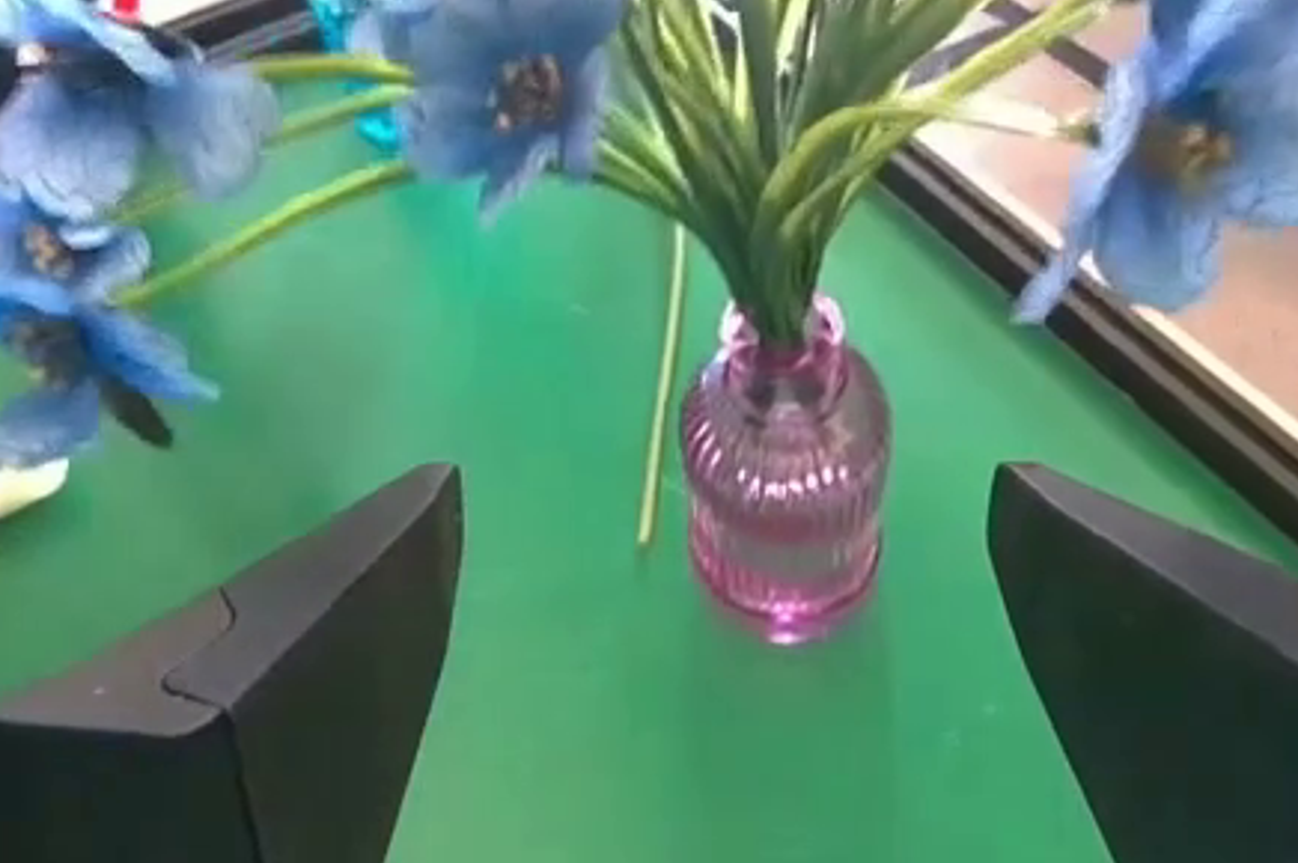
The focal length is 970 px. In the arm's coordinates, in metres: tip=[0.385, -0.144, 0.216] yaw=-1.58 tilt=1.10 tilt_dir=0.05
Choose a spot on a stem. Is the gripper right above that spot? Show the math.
Stem: at (647, 534)
Spot straight below the gripper: below the image
Gap right in the image ≈ -0.039 m
Gap up in the image ≈ 0.128 m
Image right, in the arm's axes = (cos(yaw), sin(yaw)) = (cos(-1.58), sin(-1.58)) = (-0.009, -1.000)
Image up, in the arm's axes = (-sin(yaw), cos(yaw)) = (1.000, -0.009)
Move = gap right × image right + gap up × image up = -0.039 × (-0.009, -1.000) + 0.128 × (1.000, -0.009) = (0.128, 0.038) m
New position = tip + move = (0.385, -0.144) + (0.128, 0.038) = (0.513, -0.106) m
Length of the move = √(0.128² + 0.038²) = 0.134 m
Lined up (within 0.02 m)? 0.134 ≥ 0.02, so no
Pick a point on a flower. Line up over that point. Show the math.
Flower: at (19, 316)
Spot straight below the gripper: below the image
Gap right in the image ≈ -0.082 m
Gap up in the image ≈ 0.016 m
Image right, in the arm's axes = (cos(yaw), sin(yaw)) = (cos(-1.58), sin(-1.58)) = (-0.009, -1.000)
Image up, in the arm's axes = (-sin(yaw), cos(yaw)) = (1.000, -0.009)
Move = gap right × image right + gap up × image up = -0.082 × (-0.009, -1.000) + 0.016 × (1.000, -0.009) = (0.017, 0.082) m
New position = tip + move = (0.385, -0.144) + (0.017, 0.082) = (0.402, -0.062) m
Length of the move = √(0.017² + 0.082²) = 0.084 m
Lined up to begin with (within 0.02 m)? 0.084 ≥ 0.02, so no
